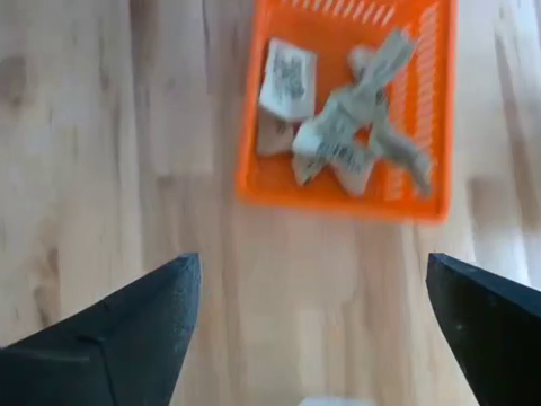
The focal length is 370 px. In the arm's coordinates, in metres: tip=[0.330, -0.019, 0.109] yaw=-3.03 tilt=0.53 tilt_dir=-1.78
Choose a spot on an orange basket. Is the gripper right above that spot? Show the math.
Orange basket: at (327, 26)
Spot straight below the gripper: (263, 262)
Offset right in the image ≈ 0.042 m
Offset up in the image ≈ 0.160 m
Image right, in the arm's axes = (cos(yaw), sin(yaw)) = (cos(-3.03), sin(-3.03)) = (-0.994, -0.111)
Image up, in the arm's axes = (-sin(yaw), cos(yaw)) = (0.111, -0.994)
Move = offset right × image right + offset up × image up = 0.042 × (-0.994, -0.111) + 0.160 × (0.111, -0.994) = (-0.024, -0.164) m
Target = tip + move = (0.330, -0.019) + (-0.024, -0.164) = (0.306, -0.183) m
Length of the move = √((-0.024)² + (-0.164)²) = 0.166 m
Lined up (within 0.02 m)? 0.166 ≥ 0.02, so no
